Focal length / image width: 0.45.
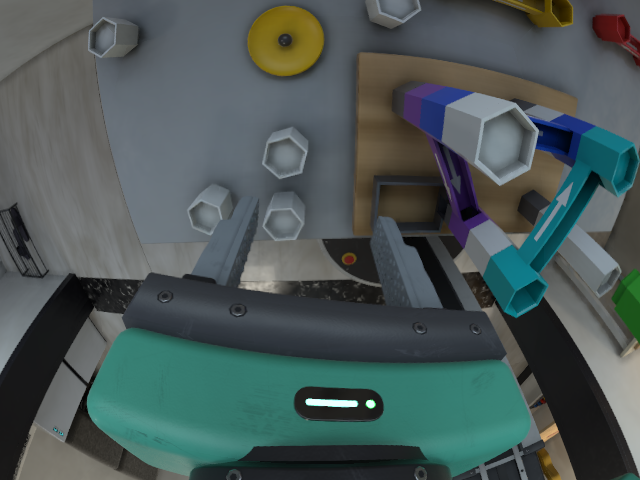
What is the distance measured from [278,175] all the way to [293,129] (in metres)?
0.05

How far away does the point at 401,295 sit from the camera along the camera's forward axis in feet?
0.37

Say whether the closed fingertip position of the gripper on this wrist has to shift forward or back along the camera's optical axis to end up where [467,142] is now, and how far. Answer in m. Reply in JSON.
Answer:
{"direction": "back", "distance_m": 0.044}

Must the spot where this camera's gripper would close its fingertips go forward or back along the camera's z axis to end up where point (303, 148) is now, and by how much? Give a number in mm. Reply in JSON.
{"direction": "forward", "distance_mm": 78}

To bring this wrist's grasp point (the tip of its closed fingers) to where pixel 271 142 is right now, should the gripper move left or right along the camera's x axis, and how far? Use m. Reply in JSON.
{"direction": "left", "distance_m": 0.041}

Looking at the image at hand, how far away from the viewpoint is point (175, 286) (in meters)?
0.07

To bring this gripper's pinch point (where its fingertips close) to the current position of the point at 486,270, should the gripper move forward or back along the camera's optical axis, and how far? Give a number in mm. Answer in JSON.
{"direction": "forward", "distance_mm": 40}

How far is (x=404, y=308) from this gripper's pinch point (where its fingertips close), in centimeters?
9.3

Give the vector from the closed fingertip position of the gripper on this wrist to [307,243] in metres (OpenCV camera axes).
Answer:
(-0.052, 0.026, 1.062)

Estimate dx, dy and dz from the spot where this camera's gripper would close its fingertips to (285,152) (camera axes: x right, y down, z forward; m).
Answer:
(-0.030, -0.069, 0.088)

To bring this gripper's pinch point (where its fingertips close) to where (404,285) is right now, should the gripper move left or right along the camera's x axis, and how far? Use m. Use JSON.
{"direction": "right", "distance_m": 0.036}

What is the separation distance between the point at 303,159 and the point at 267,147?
0.111ft

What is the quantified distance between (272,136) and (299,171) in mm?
43

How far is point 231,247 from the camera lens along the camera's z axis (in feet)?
0.37

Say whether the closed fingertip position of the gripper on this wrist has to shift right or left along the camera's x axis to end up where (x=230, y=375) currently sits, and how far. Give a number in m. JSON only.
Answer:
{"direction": "left", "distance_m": 0.017}

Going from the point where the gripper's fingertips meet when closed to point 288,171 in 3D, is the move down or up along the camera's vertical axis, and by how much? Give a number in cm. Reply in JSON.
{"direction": "up", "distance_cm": 5.3}

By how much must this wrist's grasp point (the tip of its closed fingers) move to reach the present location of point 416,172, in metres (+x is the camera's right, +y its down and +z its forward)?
(0.104, -0.061, 0.121)

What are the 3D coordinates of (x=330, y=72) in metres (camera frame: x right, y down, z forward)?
(0.010, -0.164, 0.246)

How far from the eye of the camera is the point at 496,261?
7.55 inches

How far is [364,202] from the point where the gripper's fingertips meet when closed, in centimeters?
15.2
